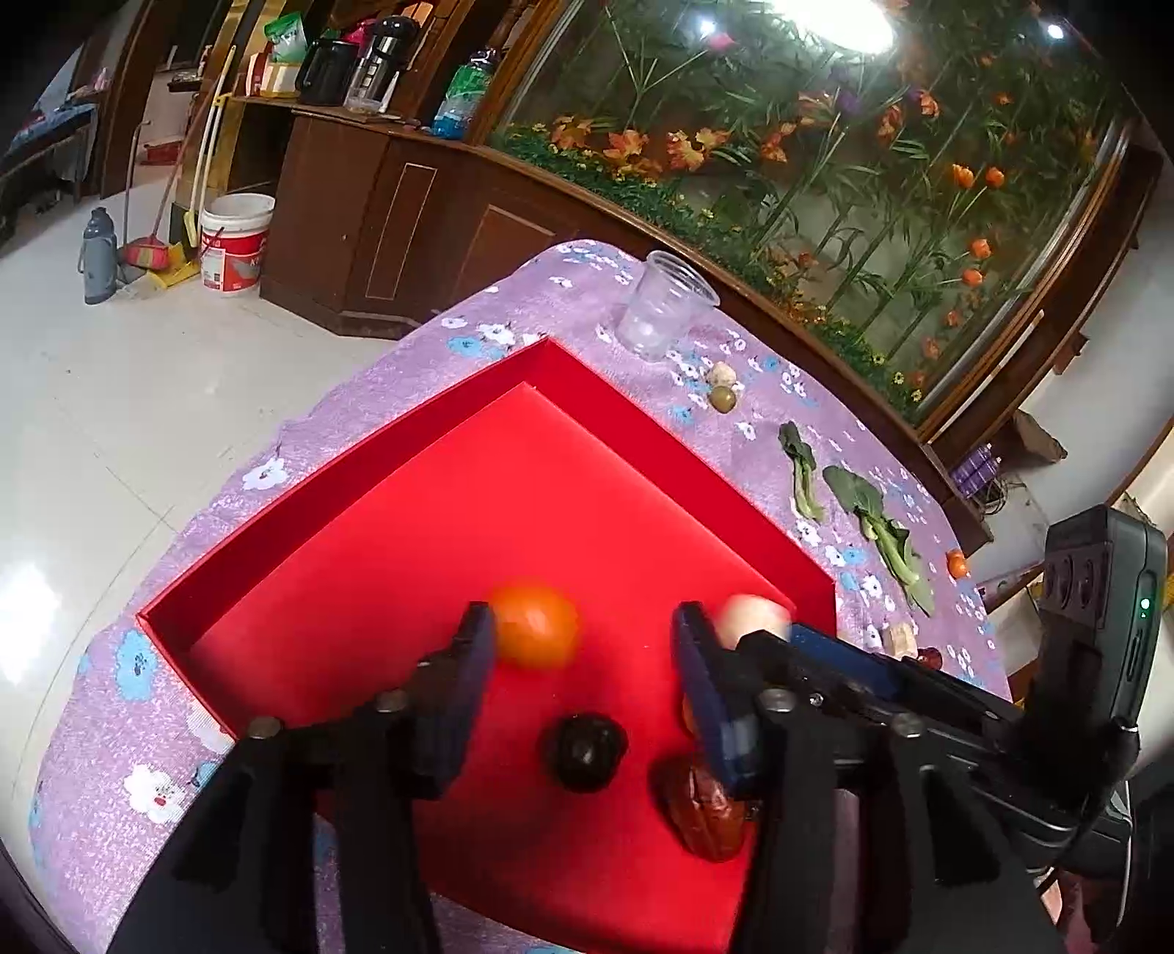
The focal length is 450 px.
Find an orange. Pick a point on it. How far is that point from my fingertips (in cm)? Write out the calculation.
Where the fingertips would meet: at (584, 612), depth ≈ 13.1 cm
Orange: at (536, 617), depth ≈ 13.7 cm
Ahead = object depth - fingertip depth = 13.7 - 13.1 = 0.6 cm
Right of the fingertips ≈ -1.5 cm
Down from the fingertips ≈ 0.4 cm
Distance = √(ahead² + right² + down²) = √(0.6² + (-1.5)² + 0.4²) = 1.7 cm
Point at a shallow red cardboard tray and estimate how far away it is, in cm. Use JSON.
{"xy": [527, 472], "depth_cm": 21.5}
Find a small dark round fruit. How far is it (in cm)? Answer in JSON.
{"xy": [588, 743], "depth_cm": 12.5}
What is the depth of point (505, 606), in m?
0.140
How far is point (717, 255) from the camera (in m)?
1.164
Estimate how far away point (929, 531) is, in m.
0.587
